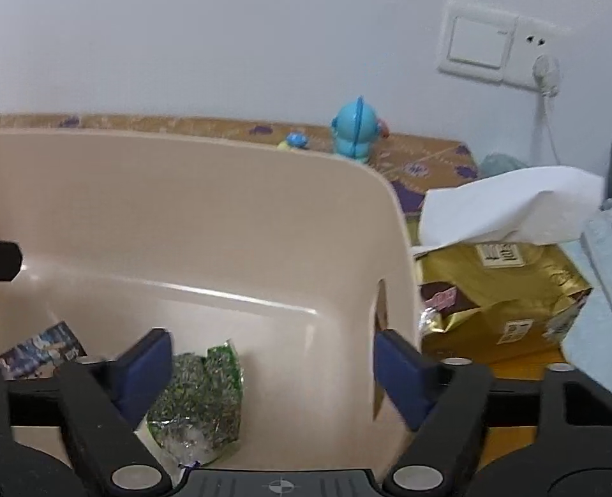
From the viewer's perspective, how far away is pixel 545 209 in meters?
0.277

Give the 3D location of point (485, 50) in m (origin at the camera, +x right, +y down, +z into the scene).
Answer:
(0.219, -0.235, 0.512)

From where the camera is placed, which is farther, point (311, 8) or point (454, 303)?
point (311, 8)

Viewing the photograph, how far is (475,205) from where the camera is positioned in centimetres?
28.9

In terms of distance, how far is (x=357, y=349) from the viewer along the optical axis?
0.278 metres

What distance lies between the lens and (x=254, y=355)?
301 mm

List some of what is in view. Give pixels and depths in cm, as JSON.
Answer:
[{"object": "small blue cartoon box", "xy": [43, 348], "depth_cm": 25.5}, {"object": "beige plastic bin", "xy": [170, 201], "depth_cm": 29.9}, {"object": "green crinkly snack packet", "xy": [199, 396], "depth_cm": 23.9}, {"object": "gold tissue pack", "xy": [502, 284], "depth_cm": 27.9}]

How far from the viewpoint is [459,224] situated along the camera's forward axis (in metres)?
0.287

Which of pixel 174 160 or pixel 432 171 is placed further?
pixel 432 171

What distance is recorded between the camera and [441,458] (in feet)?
0.210

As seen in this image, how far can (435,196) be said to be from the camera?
1.024 feet

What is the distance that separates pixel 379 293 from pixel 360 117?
0.274 meters

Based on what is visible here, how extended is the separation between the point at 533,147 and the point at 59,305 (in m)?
0.598

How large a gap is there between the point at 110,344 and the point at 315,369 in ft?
0.448

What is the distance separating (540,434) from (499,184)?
24.9 centimetres

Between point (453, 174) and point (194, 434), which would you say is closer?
point (194, 434)

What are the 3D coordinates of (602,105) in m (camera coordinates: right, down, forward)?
(0.417, -0.193, 0.550)

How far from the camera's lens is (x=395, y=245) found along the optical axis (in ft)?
0.752
